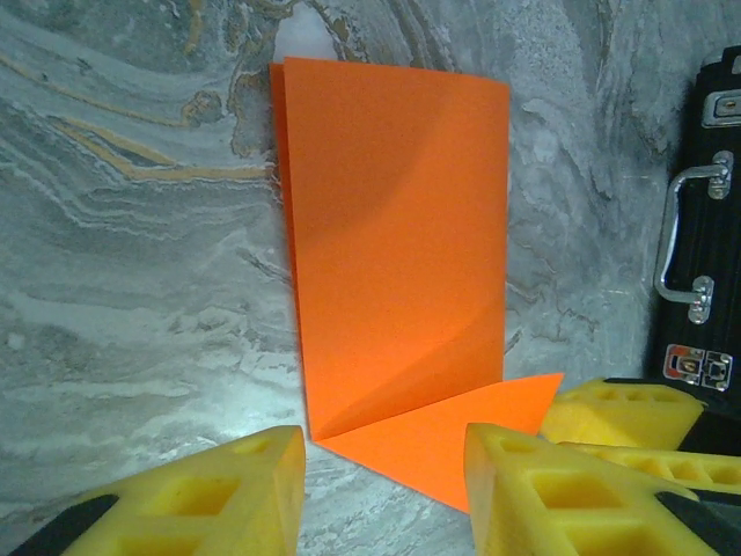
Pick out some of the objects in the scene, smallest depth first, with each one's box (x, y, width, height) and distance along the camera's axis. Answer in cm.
orange folded paper: [271, 58, 289, 452]; 13.8 cm
black briefcase: [645, 45, 96, 363]; 34.2 cm

